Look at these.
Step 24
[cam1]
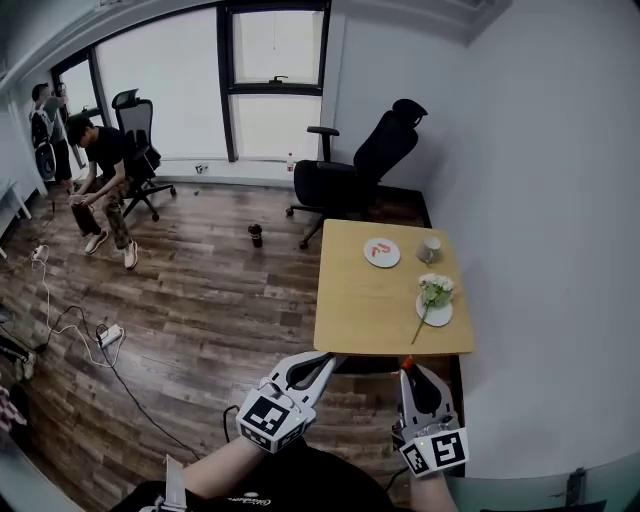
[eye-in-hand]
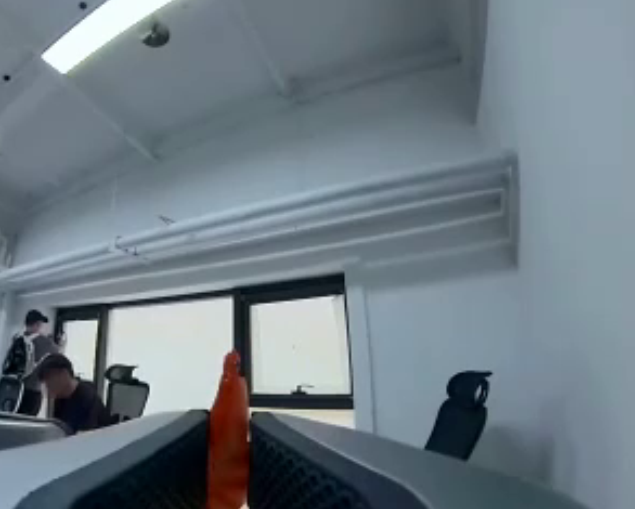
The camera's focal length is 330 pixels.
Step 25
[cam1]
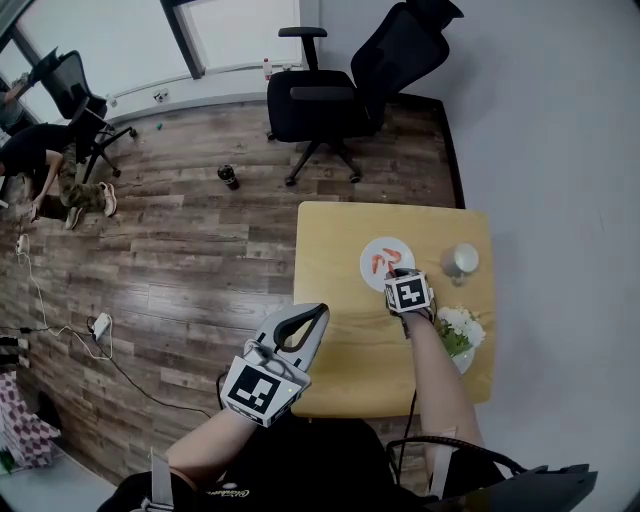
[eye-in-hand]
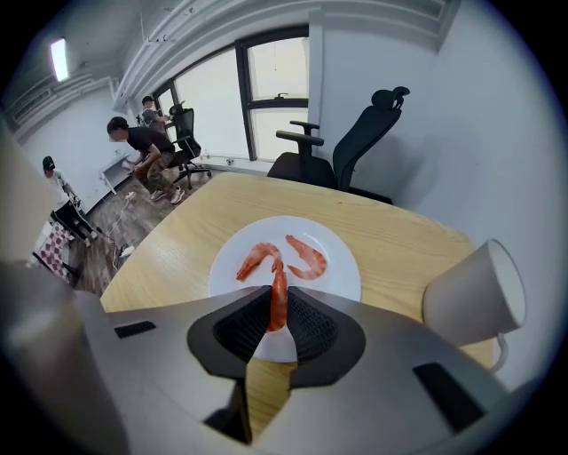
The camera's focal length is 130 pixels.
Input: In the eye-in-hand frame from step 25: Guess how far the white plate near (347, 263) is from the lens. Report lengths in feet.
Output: 0.4
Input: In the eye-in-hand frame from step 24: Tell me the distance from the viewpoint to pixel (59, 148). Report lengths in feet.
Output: 8.4
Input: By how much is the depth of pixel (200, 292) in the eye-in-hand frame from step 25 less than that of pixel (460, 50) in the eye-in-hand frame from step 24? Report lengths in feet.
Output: 6.7
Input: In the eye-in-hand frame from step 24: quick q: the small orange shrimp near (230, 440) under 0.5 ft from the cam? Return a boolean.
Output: true
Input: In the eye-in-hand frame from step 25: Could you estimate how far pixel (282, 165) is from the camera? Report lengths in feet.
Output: 3.2
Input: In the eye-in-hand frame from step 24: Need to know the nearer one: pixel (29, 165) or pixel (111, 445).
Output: pixel (111, 445)
